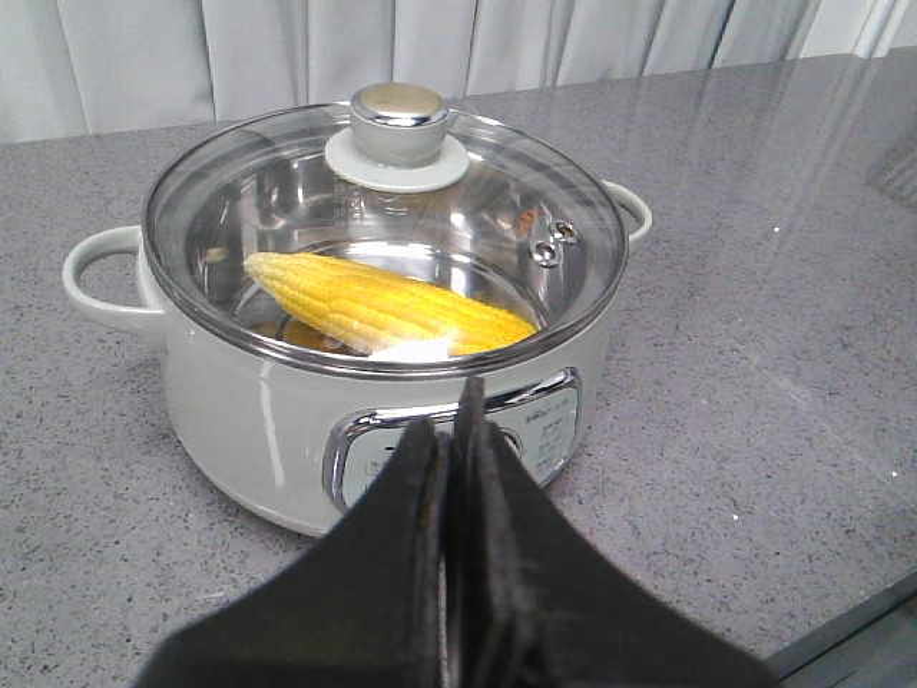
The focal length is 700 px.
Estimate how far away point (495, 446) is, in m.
0.109
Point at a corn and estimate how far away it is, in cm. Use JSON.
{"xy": [367, 307], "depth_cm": 37.7}
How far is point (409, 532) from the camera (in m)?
0.081
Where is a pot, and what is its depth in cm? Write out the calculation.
Location: (396, 182)
Edge pixels: (147, 201), (586, 421)
Size in pixels = √((586 − 147)² + (421 − 201)²) = 491 px
Physical size ≈ 23.7 cm
Depth = focal length × physical size / size in pixels = 700 × 23.7 / 491 = 33.8 cm
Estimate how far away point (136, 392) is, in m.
0.431
